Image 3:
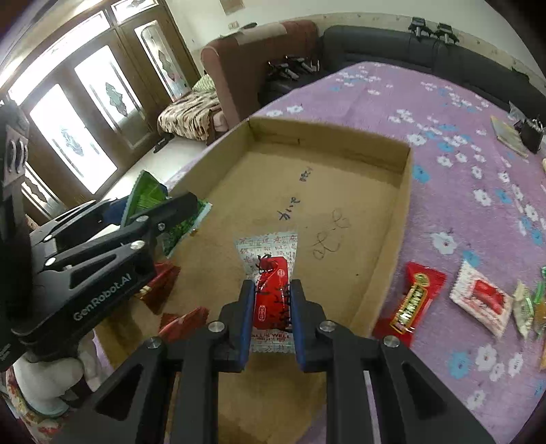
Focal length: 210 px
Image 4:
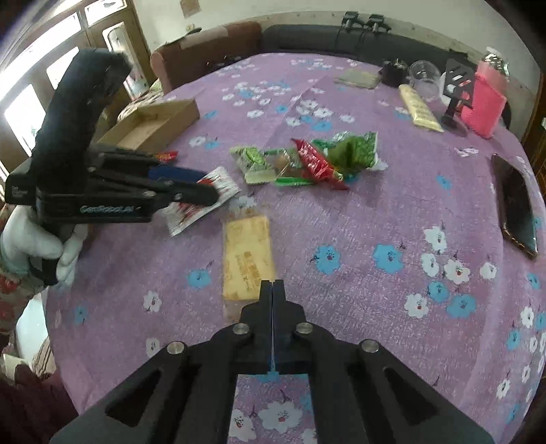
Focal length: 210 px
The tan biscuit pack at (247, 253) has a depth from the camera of 5.8 inches.
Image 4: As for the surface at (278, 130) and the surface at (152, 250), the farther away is the surface at (278, 130).
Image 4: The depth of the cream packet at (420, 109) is 8.9 inches.
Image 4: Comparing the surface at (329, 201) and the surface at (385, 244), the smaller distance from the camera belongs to the surface at (385, 244).
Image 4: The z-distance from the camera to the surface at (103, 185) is 3.8 inches.
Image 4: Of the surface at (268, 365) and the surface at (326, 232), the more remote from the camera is the surface at (326, 232).
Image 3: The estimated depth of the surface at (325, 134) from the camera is 8.1 inches.
